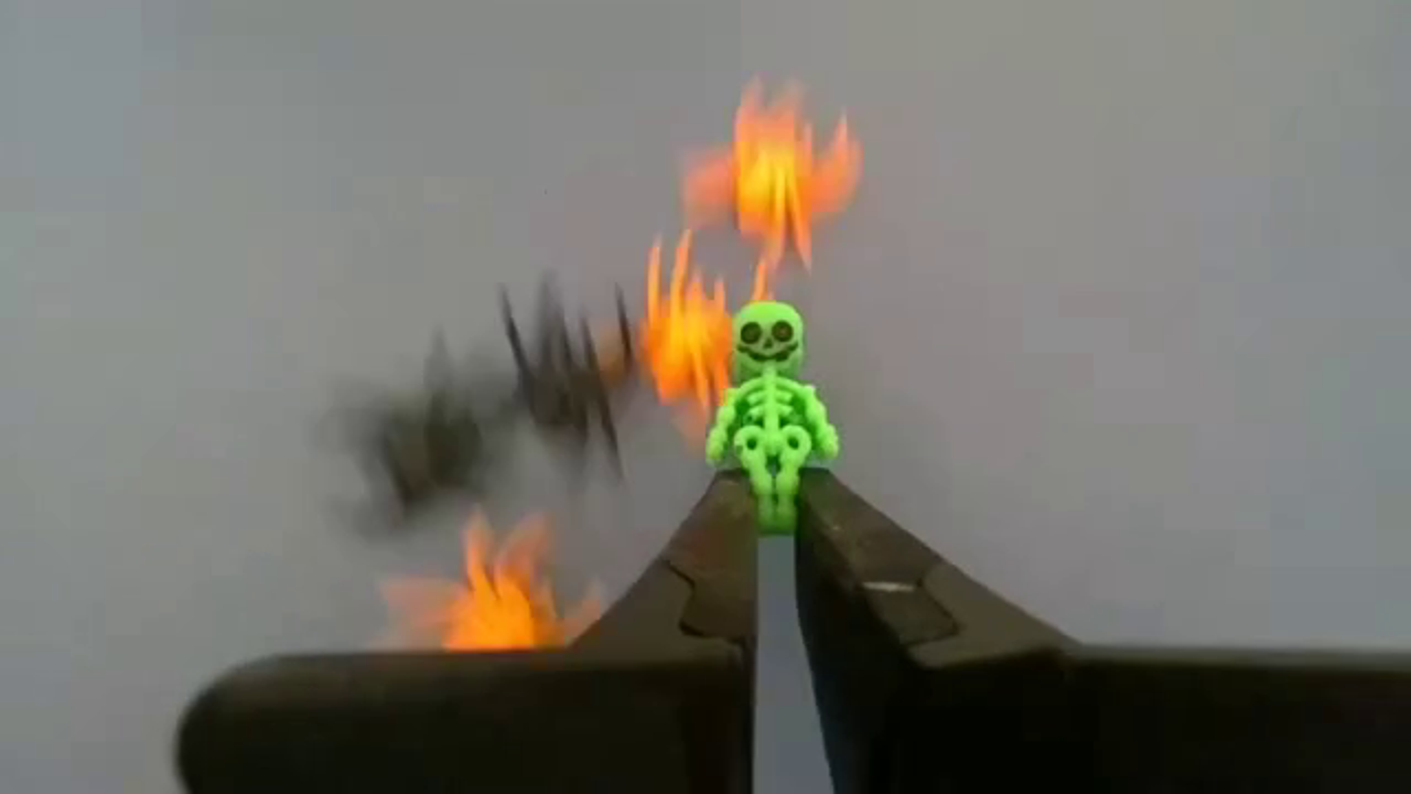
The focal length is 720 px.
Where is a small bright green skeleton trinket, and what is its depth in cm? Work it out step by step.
Position in the image: (777, 431)
Edge pixels: (721, 406), (833, 430)
Size in the image = √((833 - 721)² + (430 - 406)²) = 115 px
Physical size ≈ 1.7 cm
Distance from the camera = focal length · physical size / size in the image = 720 · 1.7 / 115 = 10.6 cm
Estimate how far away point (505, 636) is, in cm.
11.4
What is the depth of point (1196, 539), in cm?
12.0
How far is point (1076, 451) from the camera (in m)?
0.125
